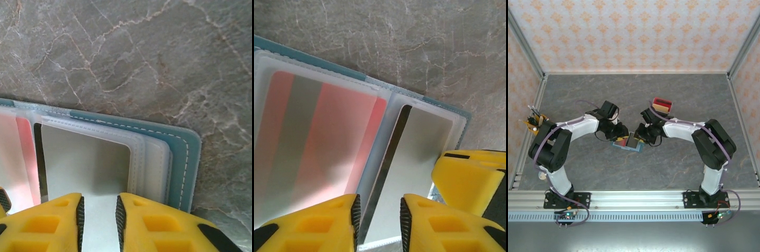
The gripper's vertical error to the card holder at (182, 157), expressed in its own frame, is 2.8 centimeters up.
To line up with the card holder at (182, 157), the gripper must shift right.
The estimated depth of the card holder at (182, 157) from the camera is 7.6 centimeters.
